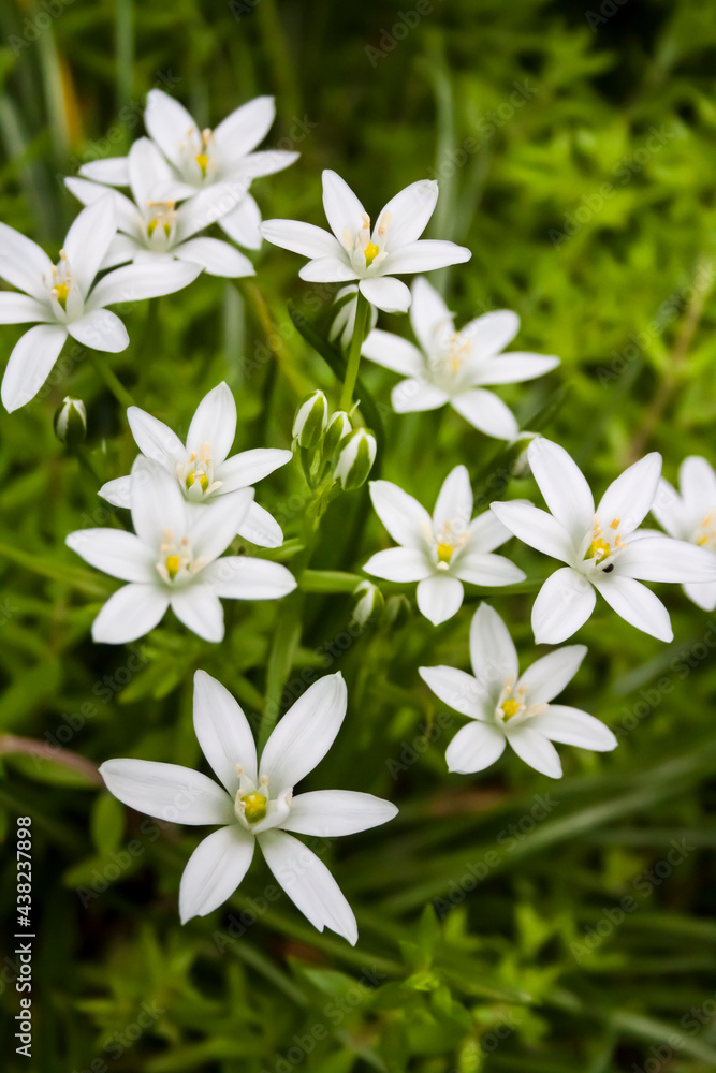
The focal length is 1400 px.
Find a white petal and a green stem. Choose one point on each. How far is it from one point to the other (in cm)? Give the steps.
White petal: pixel (167, 792), depth ≈ 19.5 cm
Green stem: pixel (354, 351), depth ≈ 20.8 cm
Offset in the image plane ≈ 6.8 cm
Depth offset = 20.8 − 19.5 = 1.3 cm
Straight-line distance = √(offset in the image plane² + depth offset²) = √(6.8² + 1.3²) = 6.9 cm
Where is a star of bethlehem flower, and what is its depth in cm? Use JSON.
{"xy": [257, 802], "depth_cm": 19.8}
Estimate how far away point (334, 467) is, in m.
0.206
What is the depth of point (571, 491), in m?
0.212
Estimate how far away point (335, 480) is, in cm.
20.7
